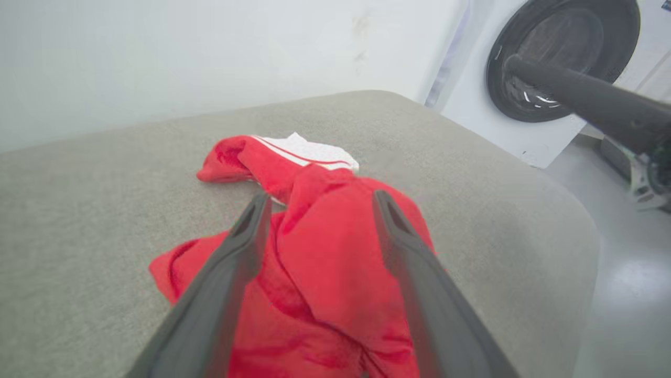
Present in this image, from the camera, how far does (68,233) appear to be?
0.17 m

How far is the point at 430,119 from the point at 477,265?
0.30m

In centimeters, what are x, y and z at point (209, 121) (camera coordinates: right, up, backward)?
(-15.6, 7.6, -32.2)

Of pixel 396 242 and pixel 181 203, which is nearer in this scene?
pixel 396 242

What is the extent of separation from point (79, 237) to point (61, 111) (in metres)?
0.36

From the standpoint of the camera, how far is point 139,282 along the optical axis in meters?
0.16

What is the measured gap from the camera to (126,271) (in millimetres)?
166

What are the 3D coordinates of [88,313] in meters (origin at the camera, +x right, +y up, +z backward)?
(-0.146, -0.079, -0.144)

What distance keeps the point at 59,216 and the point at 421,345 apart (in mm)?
261

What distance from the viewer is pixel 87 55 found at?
0.37 m

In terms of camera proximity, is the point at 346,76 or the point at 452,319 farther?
the point at 346,76

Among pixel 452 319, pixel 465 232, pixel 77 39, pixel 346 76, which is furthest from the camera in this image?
pixel 346 76

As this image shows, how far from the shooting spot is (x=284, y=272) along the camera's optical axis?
0.430 ft

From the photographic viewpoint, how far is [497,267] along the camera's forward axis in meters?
0.25

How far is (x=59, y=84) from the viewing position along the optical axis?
0.36 m

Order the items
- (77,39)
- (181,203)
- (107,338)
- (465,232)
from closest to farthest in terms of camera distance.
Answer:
(107,338), (181,203), (465,232), (77,39)

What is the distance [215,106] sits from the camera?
546 mm

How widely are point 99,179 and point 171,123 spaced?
11.1 cm

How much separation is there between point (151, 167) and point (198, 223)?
0.288 ft

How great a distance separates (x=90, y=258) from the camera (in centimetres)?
16.6

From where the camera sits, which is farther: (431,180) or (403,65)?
(403,65)

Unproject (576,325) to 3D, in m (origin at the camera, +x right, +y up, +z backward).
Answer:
(0.218, -0.129, -0.213)

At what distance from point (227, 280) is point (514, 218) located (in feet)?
1.13
